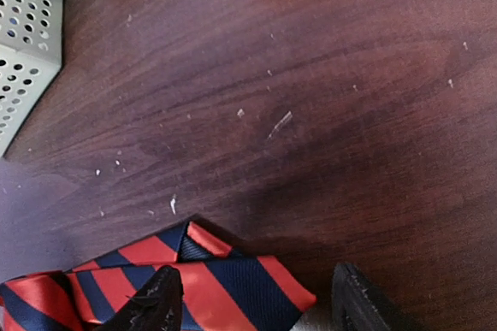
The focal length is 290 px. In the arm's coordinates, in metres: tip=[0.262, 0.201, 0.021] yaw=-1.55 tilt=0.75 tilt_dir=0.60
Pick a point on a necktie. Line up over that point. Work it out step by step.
Necktie: at (235, 292)
Where the gripper would land: (264, 276)
Error right in the image ≈ -0.011 m
Error up in the image ≈ -0.008 m
Image right, in the arm's axes = (cos(yaw), sin(yaw)) = (cos(-1.55), sin(-1.55)) = (0.021, -1.000)
Image up, in the arm's axes = (-sin(yaw), cos(yaw)) = (1.000, 0.021)
Move = error right × image right + error up × image up = -0.011 × (0.021, -1.000) + (-0.008) × (1.000, 0.021) = (-0.008, 0.011) m
Goal = tip + move = (0.262, 0.201) + (-0.008, 0.011) = (0.254, 0.212) m
Length of the move = √((-0.008)² + 0.011²) = 0.014 m
Lined up already (within 0.02 m)? 0.014 < 0.02, so yes
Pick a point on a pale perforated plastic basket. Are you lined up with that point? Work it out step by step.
Pale perforated plastic basket: at (19, 36)
Where the gripper would land: (264, 276)
Error right in the image ≈ -0.183 m
Error up in the image ≈ 0.139 m
Image right, in the arm's axes = (cos(yaw), sin(yaw)) = (cos(-1.55), sin(-1.55)) = (0.021, -1.000)
Image up, in the arm's axes = (-sin(yaw), cos(yaw)) = (1.000, 0.021)
Move = error right × image right + error up × image up = -0.183 × (0.021, -1.000) + 0.139 × (1.000, 0.021) = (0.135, 0.186) m
Goal = tip + move = (0.262, 0.201) + (0.135, 0.186) = (0.397, 0.387) m
Length of the move = √(0.135² + 0.186²) = 0.230 m
Lined up (within 0.02 m)? 0.230 ≥ 0.02, so no
